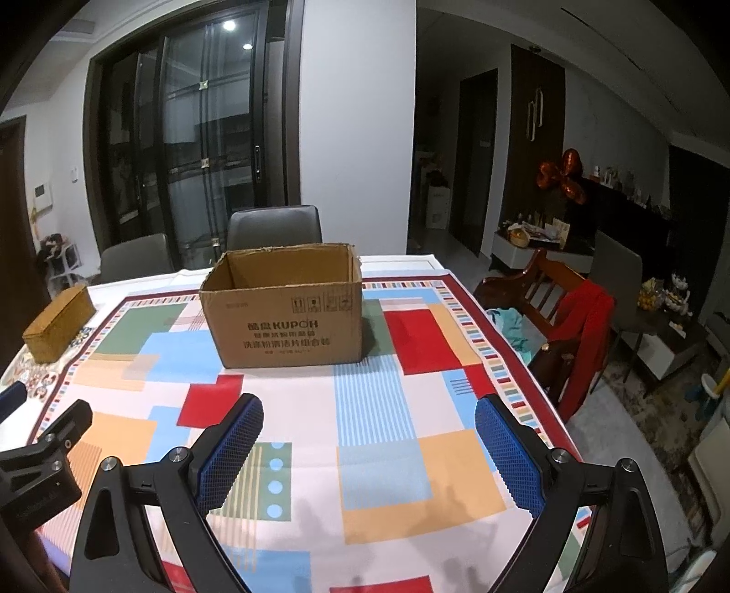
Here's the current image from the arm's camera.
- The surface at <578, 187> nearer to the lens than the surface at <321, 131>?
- nope
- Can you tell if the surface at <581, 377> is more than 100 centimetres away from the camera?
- nope
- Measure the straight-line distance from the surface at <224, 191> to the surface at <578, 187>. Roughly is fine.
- ~284 centimetres
